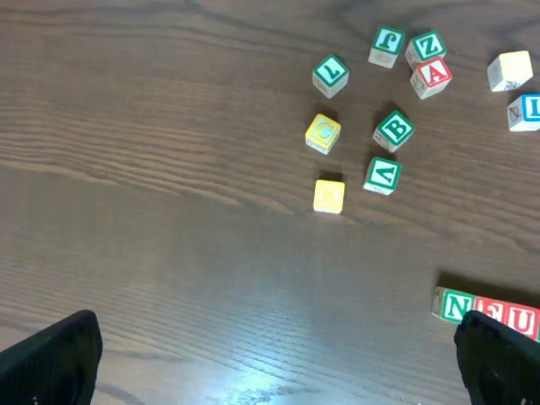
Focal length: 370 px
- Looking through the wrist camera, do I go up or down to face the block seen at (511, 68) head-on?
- Head up to aim at the block seen at (511, 68).
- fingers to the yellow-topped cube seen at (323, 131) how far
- The gap is 0.327 meters.
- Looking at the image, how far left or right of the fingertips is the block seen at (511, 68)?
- Around 0.252 meters to the right.
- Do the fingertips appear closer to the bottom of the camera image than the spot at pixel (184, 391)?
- No.
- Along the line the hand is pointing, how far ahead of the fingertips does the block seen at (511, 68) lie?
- Around 0.339 meters to go.
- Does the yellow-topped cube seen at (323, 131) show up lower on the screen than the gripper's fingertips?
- No.
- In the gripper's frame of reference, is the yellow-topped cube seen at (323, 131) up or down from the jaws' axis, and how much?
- The gripper's vertical error to the yellow-topped cube seen at (323, 131), expressed in its own frame, is 0.033 meters down.
